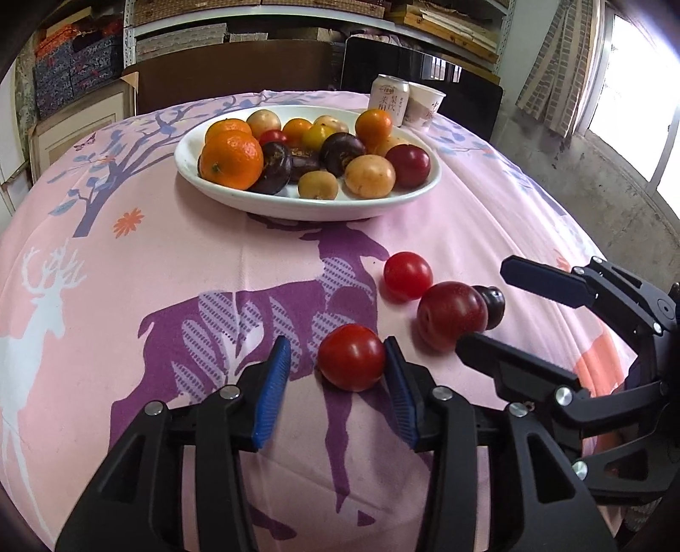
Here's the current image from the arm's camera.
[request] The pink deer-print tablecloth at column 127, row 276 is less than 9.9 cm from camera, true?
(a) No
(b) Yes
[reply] (a)
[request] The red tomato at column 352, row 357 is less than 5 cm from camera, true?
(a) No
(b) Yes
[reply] (a)
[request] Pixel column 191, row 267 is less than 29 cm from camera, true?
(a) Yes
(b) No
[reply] (a)
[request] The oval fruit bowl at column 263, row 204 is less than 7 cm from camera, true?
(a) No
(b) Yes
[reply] (a)
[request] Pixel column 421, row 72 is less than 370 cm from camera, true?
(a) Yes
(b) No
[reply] (a)
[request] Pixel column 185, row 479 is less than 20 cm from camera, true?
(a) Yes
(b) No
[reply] (a)
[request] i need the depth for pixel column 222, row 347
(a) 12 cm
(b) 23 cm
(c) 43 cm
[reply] (a)
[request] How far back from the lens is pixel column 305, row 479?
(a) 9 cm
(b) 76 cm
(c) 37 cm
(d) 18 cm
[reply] (a)
